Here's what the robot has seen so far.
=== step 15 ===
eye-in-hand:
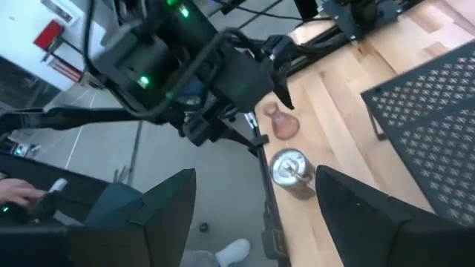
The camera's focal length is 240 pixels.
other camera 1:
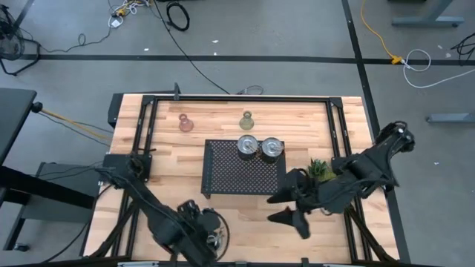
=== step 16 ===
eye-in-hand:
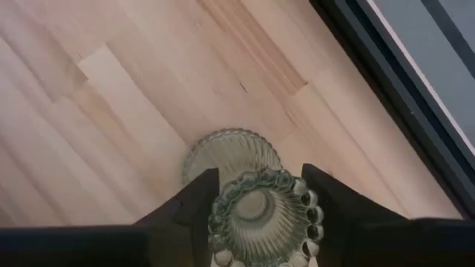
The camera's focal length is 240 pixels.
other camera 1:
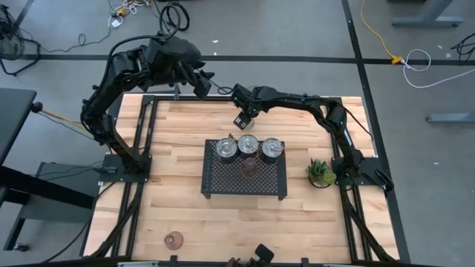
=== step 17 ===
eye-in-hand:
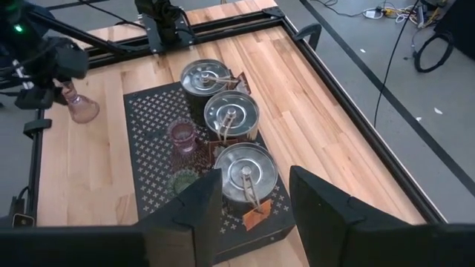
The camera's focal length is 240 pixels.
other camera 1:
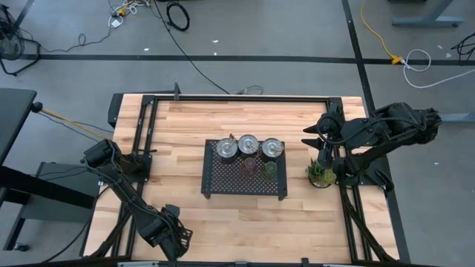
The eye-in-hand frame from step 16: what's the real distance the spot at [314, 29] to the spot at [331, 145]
about 0.08 meters
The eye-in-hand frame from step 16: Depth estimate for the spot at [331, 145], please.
about 0.17 meters
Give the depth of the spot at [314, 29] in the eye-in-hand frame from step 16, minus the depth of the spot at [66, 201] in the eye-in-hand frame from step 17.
-0.32 meters
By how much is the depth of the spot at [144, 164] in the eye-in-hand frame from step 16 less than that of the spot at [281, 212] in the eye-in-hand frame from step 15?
0.35 meters
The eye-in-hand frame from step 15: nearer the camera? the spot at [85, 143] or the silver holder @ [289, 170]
the silver holder @ [289, 170]
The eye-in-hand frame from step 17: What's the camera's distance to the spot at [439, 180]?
about 1.41 meters
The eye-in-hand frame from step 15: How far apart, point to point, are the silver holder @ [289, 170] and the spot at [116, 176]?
about 2.60 meters
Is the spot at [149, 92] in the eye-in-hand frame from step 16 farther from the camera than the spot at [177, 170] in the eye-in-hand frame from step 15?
no
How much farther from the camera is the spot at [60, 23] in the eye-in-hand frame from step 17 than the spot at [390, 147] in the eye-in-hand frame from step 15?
0.13 meters
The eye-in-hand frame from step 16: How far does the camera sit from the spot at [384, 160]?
about 0.18 meters
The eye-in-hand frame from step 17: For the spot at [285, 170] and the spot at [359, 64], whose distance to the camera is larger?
the spot at [359, 64]
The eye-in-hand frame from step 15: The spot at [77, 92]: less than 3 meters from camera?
no
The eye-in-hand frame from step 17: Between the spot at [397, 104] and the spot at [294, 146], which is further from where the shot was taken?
the spot at [397, 104]
